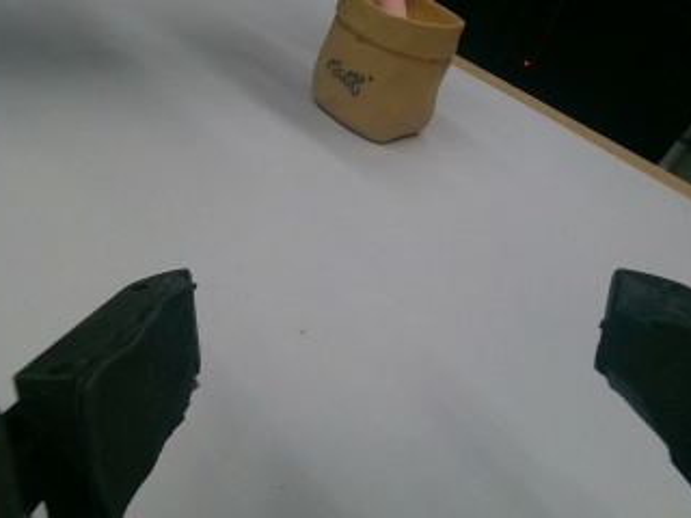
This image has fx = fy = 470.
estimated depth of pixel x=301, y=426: 15.1 cm
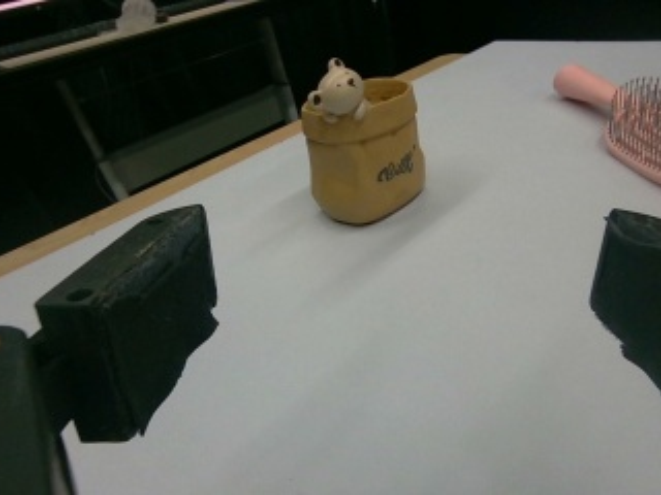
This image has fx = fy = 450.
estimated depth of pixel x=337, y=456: 17.4 cm
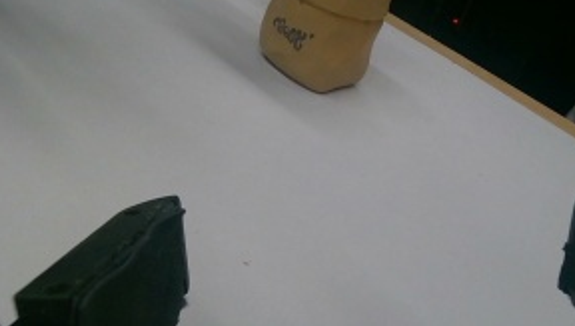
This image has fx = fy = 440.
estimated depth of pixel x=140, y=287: 7.6 cm
